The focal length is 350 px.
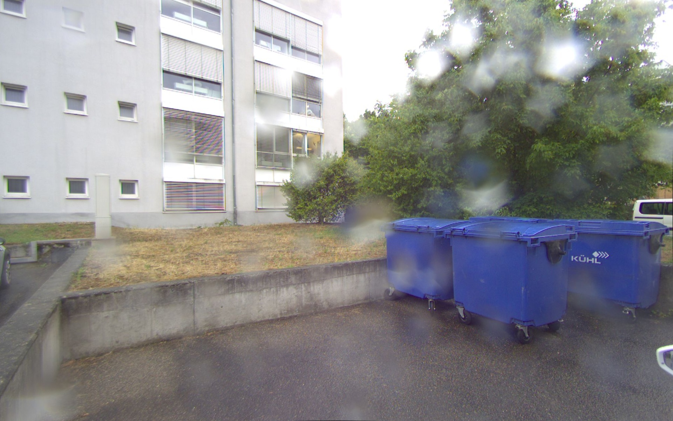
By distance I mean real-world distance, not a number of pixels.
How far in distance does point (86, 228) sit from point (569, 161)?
1313cm

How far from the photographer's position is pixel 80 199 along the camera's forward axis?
1323cm

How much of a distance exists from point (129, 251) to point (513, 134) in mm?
9205

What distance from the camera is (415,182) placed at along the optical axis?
32.7 feet

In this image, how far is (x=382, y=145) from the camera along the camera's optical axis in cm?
1146

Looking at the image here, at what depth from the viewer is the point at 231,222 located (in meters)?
14.5

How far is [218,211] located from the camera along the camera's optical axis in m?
16.6

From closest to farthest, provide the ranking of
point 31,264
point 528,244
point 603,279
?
point 528,244 → point 603,279 → point 31,264

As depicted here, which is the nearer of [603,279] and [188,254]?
[603,279]

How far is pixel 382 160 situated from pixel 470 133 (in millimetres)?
2959

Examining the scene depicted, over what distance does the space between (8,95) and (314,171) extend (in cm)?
1109

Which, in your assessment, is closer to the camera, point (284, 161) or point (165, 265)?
point (165, 265)

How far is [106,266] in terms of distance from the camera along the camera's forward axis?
5149 mm

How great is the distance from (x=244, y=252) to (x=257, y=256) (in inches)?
20.9

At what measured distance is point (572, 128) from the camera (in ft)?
30.4

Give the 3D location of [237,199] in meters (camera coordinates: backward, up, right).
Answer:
(-17.21, 0.63, -5.07)

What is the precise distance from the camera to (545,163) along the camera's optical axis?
972 cm

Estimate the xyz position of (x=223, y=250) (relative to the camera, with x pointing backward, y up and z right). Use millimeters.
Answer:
(-6807, -708, -2274)

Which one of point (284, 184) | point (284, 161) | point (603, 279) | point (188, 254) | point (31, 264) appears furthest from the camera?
point (284, 161)

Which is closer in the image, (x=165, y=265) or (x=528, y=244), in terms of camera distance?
(x=528, y=244)

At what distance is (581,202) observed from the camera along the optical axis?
10025mm

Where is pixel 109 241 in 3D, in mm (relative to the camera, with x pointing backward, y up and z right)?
(-8409, -657, -5595)

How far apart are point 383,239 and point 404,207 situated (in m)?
5.28
